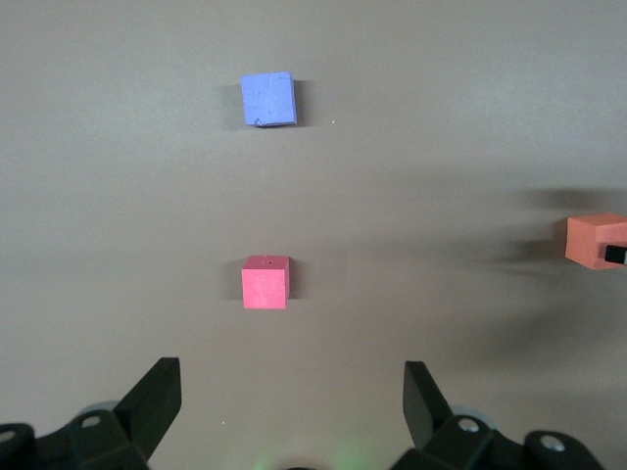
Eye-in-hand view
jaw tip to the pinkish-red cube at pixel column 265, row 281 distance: 0.366 m
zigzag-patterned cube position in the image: Not in the image
